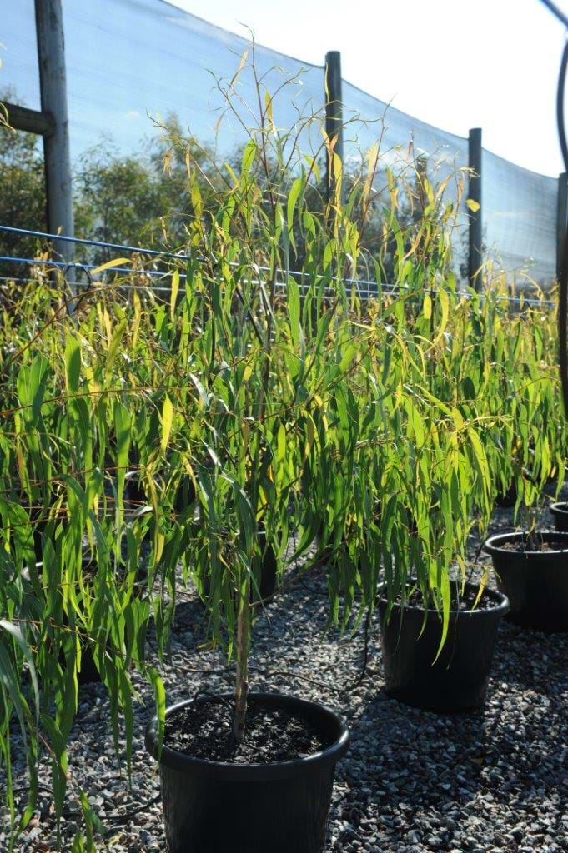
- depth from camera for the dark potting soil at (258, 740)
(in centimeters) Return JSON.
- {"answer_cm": 296.6}
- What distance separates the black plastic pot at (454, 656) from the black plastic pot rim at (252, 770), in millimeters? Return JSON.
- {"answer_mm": 1139}
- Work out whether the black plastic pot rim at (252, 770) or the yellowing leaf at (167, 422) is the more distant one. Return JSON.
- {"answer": "black plastic pot rim"}
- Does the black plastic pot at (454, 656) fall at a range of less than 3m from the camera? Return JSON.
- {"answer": false}
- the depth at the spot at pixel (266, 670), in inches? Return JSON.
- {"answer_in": 154.9}
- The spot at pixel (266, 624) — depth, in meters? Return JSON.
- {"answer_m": 4.423}
